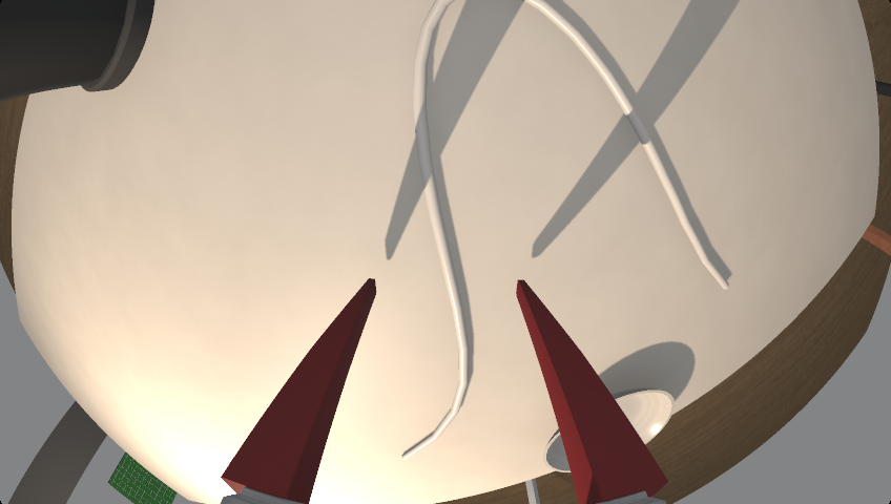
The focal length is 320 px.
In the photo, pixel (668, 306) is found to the right of the gripper.
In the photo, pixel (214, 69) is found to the left of the gripper.
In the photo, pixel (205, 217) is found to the left of the gripper.
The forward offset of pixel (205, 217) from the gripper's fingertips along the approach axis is 0.9 cm.
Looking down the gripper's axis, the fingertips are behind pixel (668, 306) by 1.4 cm.
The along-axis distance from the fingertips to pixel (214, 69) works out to 0.7 cm.
